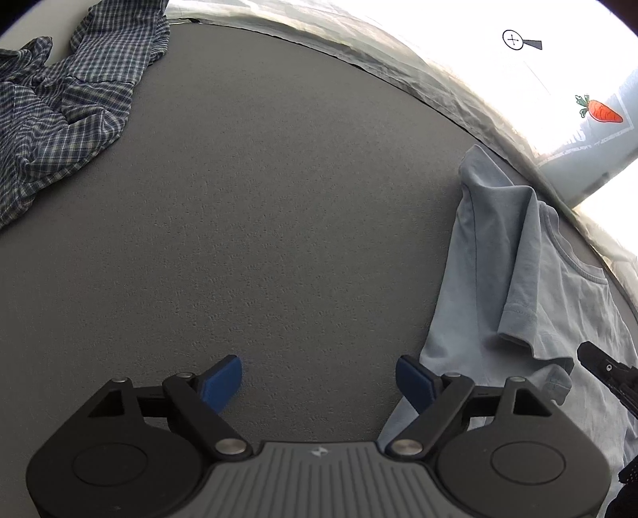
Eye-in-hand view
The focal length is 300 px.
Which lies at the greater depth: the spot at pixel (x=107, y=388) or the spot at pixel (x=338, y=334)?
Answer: the spot at pixel (x=338, y=334)
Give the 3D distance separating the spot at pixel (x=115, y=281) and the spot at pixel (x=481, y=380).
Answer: 25.7 cm
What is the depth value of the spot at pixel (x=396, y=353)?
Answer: 18.0 cm
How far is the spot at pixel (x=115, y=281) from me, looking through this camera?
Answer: 15.5 cm
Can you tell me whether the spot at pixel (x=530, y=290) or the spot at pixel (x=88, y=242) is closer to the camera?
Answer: the spot at pixel (x=88, y=242)
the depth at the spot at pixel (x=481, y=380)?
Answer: 18.5 cm
